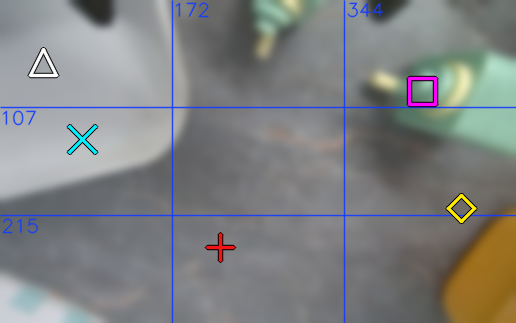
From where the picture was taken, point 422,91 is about 18.6 centimeters away.
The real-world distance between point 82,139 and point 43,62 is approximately 7.1 centimeters.
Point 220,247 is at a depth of 28.4 centimeters.
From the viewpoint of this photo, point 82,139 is 24.1 centimeters away.
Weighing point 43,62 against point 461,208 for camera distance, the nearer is point 43,62.
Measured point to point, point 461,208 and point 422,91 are 16.2 centimeters apart.
